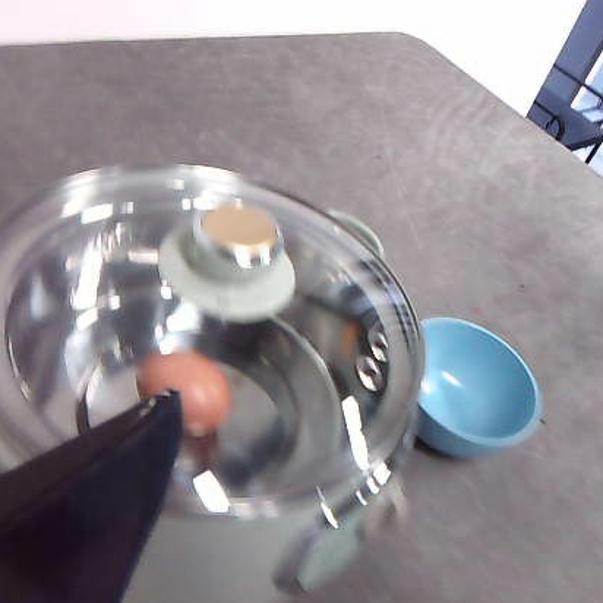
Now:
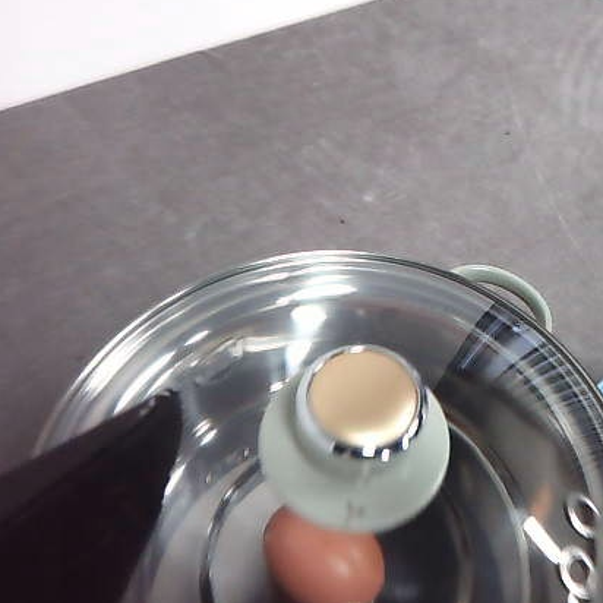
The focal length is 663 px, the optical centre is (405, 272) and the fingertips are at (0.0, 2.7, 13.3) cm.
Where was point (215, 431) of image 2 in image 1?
[119, 298]
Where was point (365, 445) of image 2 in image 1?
[237, 254]
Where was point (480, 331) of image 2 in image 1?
[323, 248]
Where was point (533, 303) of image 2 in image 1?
[372, 241]
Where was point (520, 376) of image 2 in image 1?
[345, 279]
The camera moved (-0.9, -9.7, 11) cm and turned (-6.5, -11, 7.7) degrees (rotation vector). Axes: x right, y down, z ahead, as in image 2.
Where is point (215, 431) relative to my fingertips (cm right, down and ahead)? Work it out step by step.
Match in image 1: (119, 298)
Lens distortion: small
Without the rotation = (119, 298) rotated by (6.5, 11, -7.7) degrees = (261, 251)
Parallax in y = 251 − 431 = -180 px
Pixels from centre = 251 − 272 = -21 px
Depth = (focal length × move down − pixels from centre × move ahead) ÷ parallax = (663 × (-9.7) − (-21) × 11) ÷ (-180) = (-6431.1 − (-231)) ÷ (-180) = -6200.1 ÷ (-180) = 34.4 cm
Right of the camera = (x − centre x) × depth ÷ focal length = (215 − 405) × 34.4 ÷ 663 = -9.9 cm
Down from the camera = (y − centre y) × depth ÷ focal length = (431 − 272) × 34.4 ÷ 663 = 8.2 cm
From the fingertips = (right, down, depth) − fingertips = (-9.9, 8.2, 34.4) − (0.0, 2.7, 13.3) = (-9.9, 5.5, 21.1) cm
If I closed now, would that point be between the fingertips? no
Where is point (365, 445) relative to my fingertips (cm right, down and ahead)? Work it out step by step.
Match in image 1: (237, 254)
Lens distortion: small
Without the rotation = (237, 254) rotated by (6.5, 11, -7.7) degrees = (361, 194)
Parallax in y = 194 − 445 = -251 px
Pixels from centre = 194 − 272 = -78 px
Depth = (focal length × move down − pixels from centre × move ahead) ÷ parallax = (663 × (-9.7) − (-78) × 11) ÷ (-251) = (-6431.1 − (-858)) ÷ (-251) = -5573.1 ÷ (-251) = 22.2 cm
Right of the camera = (x − centre x) × depth ÷ focal length = (365 − 405) × 22.2 ÷ 663 = -1.3 cm
Down from the camera = (y − centre y) × depth ÷ focal length = (445 − 272) × 22.2 ÷ 663 = 5.8 cm
From the fingertips = (right, down, depth) − fingertips = (-1.3, 5.8, 22.2) − (0.0, 2.7, 13.3) = (-1.3, 3.1, 8.9) cm
If I closed now, would that point be between the fingertips? no
